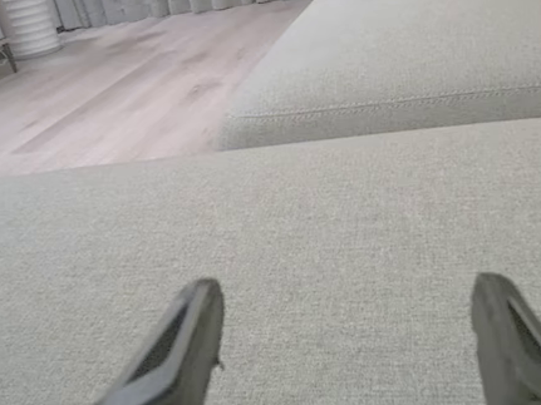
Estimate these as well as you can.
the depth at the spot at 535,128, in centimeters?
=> approximately 42.8 centimeters
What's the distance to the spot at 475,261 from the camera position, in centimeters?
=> approximately 27.9 centimeters
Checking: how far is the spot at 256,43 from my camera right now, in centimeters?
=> approximately 286.0 centimeters
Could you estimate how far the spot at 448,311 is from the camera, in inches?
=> approximately 10.0 inches
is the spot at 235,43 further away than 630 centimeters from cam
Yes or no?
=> no
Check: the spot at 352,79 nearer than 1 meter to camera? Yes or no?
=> yes
